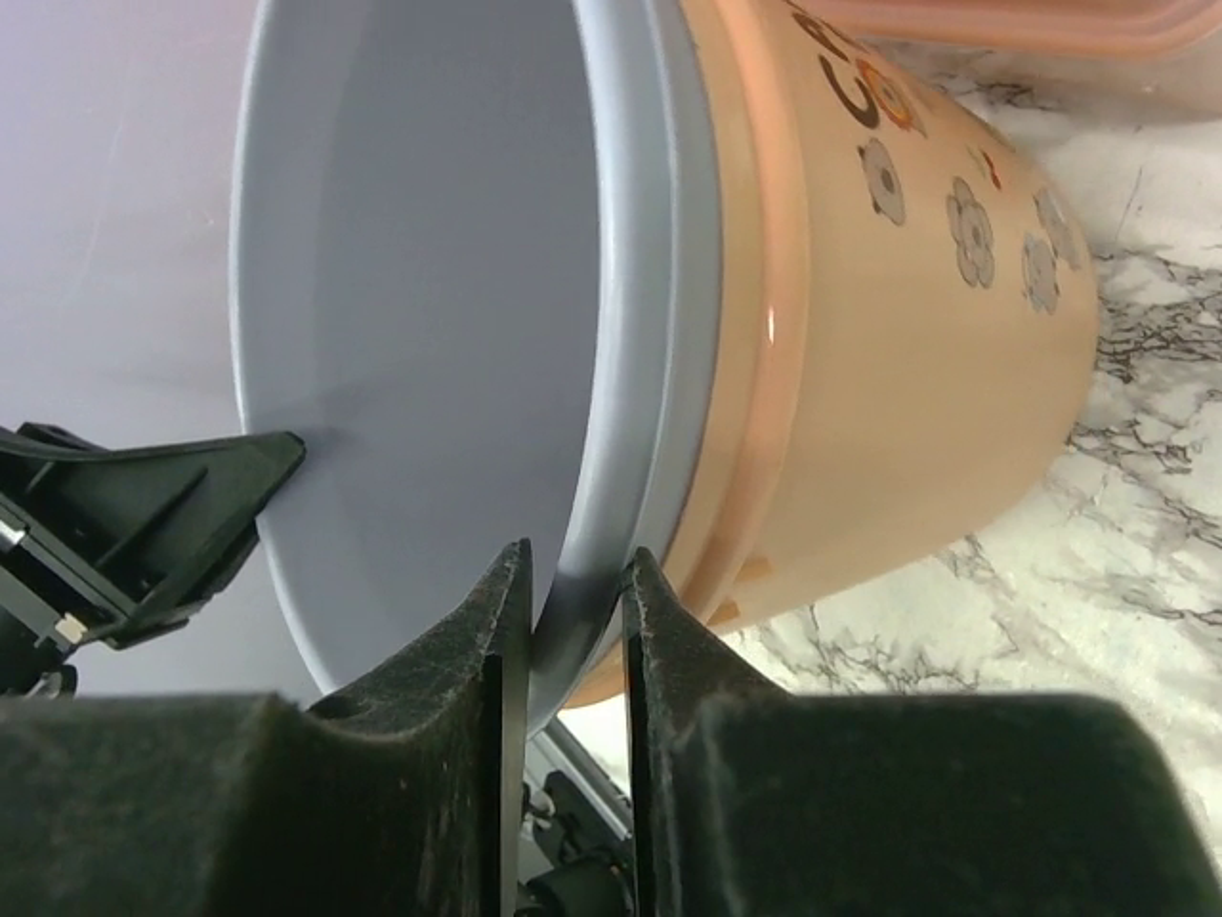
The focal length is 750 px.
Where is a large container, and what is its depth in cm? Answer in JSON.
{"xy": [854, 314], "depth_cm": 15.8}
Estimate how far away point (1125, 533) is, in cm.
30.6
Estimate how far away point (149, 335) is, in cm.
47.9
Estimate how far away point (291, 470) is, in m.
0.286
